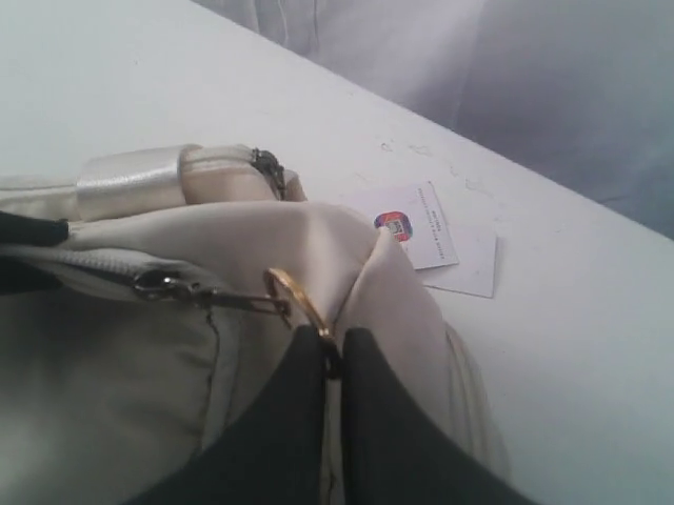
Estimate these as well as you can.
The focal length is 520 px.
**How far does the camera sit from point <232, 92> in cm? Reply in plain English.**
41.9 cm or so.

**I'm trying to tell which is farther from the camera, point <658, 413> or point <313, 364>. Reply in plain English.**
My answer is point <658, 413>.

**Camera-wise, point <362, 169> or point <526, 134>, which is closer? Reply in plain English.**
Point <362, 169>, I think.

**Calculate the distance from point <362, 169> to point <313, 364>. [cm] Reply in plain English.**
About 29.4 cm apart.

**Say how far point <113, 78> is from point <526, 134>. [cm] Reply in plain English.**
Approximately 34.8 cm.

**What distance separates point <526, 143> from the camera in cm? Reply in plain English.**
It's about 45.6 cm away.

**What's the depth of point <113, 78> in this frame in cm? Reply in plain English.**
It's 42.6 cm away.

